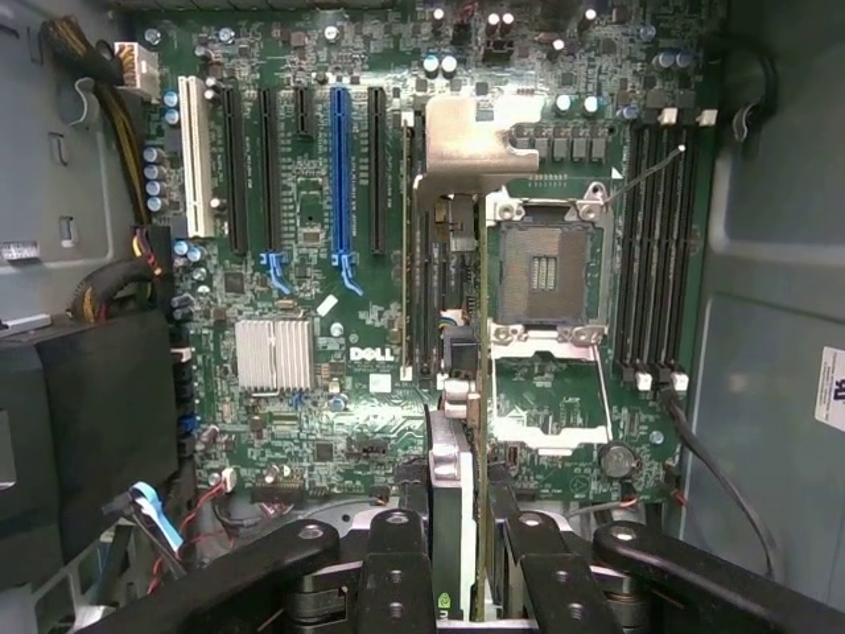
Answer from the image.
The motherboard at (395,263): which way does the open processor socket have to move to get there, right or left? left
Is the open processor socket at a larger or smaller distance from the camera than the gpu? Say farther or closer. farther
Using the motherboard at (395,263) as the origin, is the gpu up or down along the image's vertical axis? down
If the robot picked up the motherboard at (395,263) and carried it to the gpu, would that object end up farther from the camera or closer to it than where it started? closer
